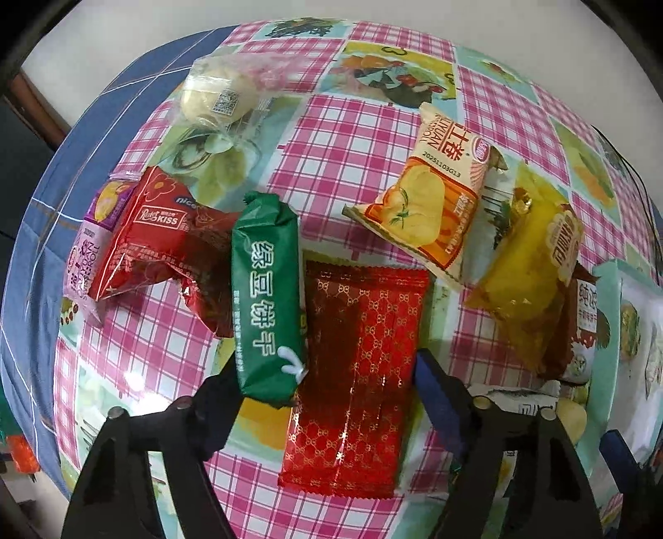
As the camera sees it, getting the pink packet located at (120,190) to the red patterned wafer packet located at (166,236) takes a move of 6.5 cm right, 4.0 cm down and 2.5 cm back.
from the camera's view, the pink packet located at (120,190) is, relative to the green packet located at (265,236), on the left.
